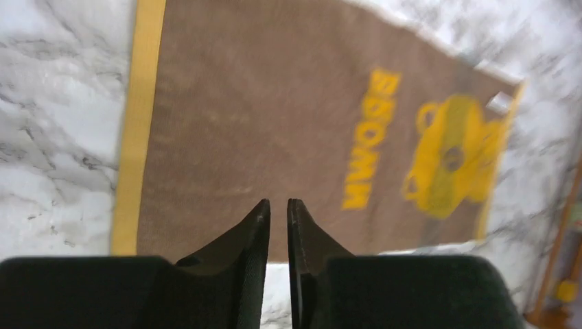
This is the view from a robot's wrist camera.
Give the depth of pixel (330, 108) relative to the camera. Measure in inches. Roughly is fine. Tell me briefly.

Pixel (330, 108) lies at roughly 11 inches from the camera.

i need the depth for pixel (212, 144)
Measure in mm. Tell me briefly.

Along the camera's viewing axis, pixel (212, 144) is 225 millimetres out.

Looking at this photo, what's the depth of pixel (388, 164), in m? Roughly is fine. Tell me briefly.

The estimated depth of pixel (388, 164) from the camera is 0.33 metres.

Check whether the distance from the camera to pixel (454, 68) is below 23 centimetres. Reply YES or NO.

NO

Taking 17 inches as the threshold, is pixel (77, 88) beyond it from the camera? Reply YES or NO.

NO

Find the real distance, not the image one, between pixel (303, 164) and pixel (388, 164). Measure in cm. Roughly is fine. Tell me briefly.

The real-world distance between pixel (303, 164) and pixel (388, 164) is approximately 11 centimetres.

